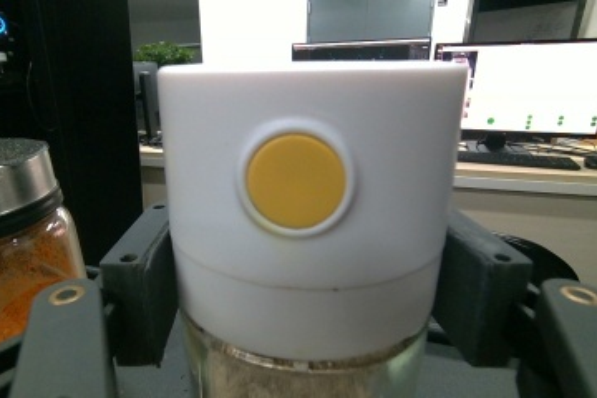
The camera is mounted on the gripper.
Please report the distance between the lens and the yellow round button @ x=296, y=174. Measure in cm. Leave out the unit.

5.9

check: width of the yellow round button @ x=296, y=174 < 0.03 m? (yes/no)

yes

